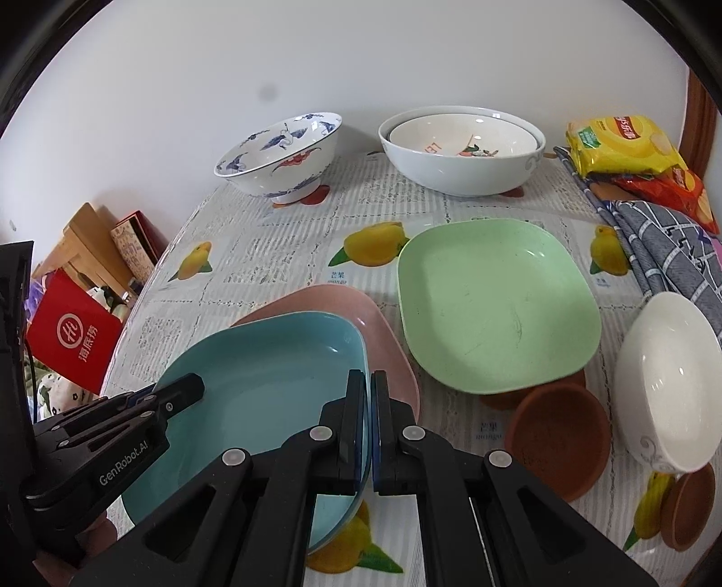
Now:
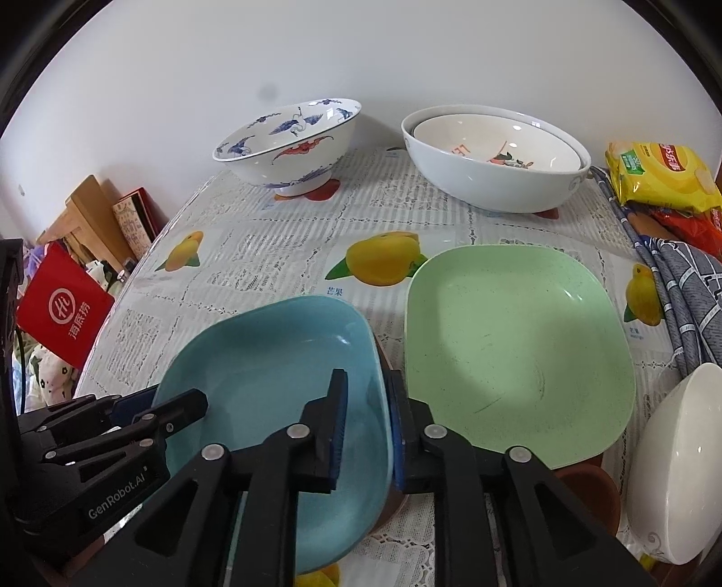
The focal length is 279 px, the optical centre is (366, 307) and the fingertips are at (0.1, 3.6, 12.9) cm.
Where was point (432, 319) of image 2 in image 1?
[421, 286]
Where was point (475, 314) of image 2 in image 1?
[455, 278]
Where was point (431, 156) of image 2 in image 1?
[406, 156]
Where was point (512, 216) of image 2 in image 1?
[482, 198]
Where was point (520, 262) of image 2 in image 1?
[490, 233]
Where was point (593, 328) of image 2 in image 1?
[558, 279]
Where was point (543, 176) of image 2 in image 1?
[504, 161]
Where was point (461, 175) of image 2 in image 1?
[433, 170]
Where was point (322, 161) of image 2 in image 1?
[313, 170]
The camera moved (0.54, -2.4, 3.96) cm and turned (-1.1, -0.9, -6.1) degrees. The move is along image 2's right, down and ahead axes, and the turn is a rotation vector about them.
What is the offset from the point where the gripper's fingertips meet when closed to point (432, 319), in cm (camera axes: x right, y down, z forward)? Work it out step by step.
Match in image 1: (421, 286)
Lens distortion: small
Corrected for the turn = (421, 286) rotated by (1.1, 0.9, 6.1) degrees = (428, 287)
Parallax in y = 287 − 319 = -32 px
Pixels from centre = 287 − 307 = -20 px
Depth = (focal length × move down − pixels from centre × move ahead) / parallax = (279 × (-2.4) − (-20) × 3.96) / (-32) = (-669.6 − (-79.2)) / (-32) = -590.4 / (-32) = 18.4 cm
Right of the camera = (x − centre x) × depth / focal length = (432 − 366) × 18.4 / 279 = 4.4 cm
Down from the camera = (y − centre y) × depth / focal length = (319 − 307) × 18.4 / 279 = 0.8 cm
From the fingertips = (right, down, depth) − fingertips = (4.4, 0.8, 18.4) − (0.1, 3.6, 12.9) = (4.3, -2.8, 5.5) cm
Is that point where the fingertips would close? no
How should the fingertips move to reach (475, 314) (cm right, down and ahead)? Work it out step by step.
Match in image 1: (455, 278)
Lens distortion: small
Corrected for the turn = (455, 278) rotated by (1.1, 0.9, 6.1) degrees = (463, 282)
Parallax in y = 282 − 314 = -32 px
Pixels from centre = 282 − 307 = -25 px
Depth = (focal length × move down − pixels from centre × move ahead) / parallax = (279 × (-2.4) − (-25) × 3.96) / (-32) = (-669.6 − (-99)) / (-32) = -570.6 / (-32) = 17.8 cm
Right of the camera ≈ 7.3 cm
Down from the camera ≈ 0.4 cm
From the fingertips = (right, down, depth) − fingertips = (7.3, 0.4, 17.8) − (0.1, 3.6, 12.9) = (7.2, -3.2, 4.9) cm
Is that point where the fingertips would close? no
